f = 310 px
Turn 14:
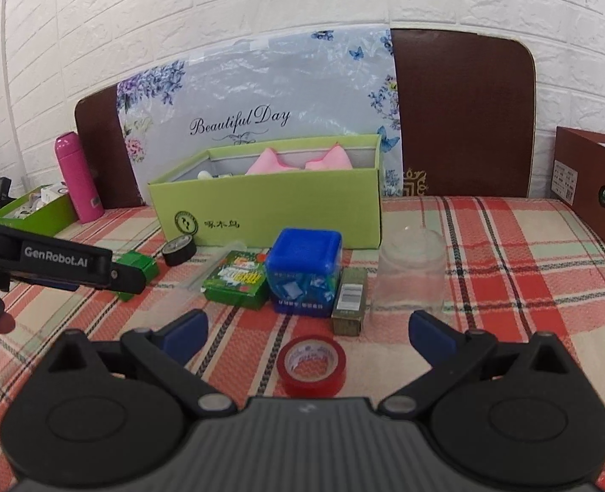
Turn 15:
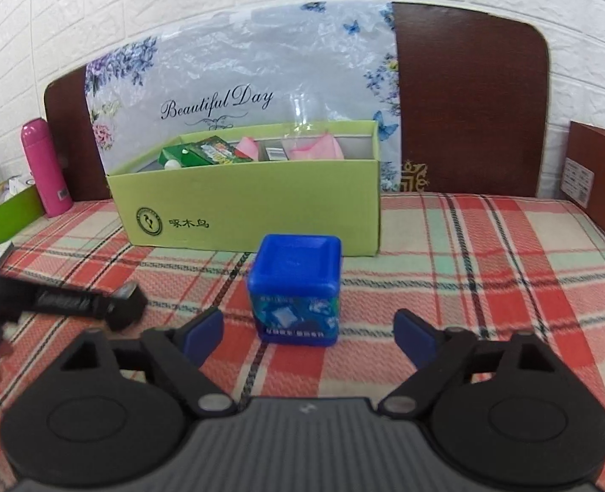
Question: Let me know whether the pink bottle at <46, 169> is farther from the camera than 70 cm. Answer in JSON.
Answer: {"answer": false}

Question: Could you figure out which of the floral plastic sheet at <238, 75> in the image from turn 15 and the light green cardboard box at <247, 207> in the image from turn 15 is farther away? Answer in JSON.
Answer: {"answer": "floral plastic sheet"}

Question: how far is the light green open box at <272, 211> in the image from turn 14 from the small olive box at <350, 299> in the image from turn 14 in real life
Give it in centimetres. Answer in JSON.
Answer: {"answer_cm": 13.8}

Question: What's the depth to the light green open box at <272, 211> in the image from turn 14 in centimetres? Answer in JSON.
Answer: {"answer_cm": 33.2}

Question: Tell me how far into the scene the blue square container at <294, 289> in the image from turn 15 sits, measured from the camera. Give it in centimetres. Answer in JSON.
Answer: {"answer_cm": 17.6}

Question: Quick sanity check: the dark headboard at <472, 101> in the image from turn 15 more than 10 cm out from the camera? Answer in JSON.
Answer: {"answer": true}

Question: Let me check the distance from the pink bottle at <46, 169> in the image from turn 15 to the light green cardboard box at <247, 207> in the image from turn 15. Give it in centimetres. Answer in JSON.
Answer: {"answer_cm": 48.4}

